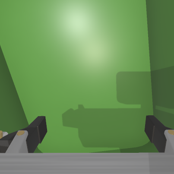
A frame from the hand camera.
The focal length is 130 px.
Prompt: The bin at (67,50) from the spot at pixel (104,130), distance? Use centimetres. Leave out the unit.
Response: 15.9

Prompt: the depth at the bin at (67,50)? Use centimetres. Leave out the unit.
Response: 20.4

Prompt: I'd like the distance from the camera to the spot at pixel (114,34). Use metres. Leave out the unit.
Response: 0.191

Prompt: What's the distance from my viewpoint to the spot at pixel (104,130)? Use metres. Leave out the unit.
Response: 0.243

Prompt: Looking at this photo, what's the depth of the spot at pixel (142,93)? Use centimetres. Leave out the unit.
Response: 21.5

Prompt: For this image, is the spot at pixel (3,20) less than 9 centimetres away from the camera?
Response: No.

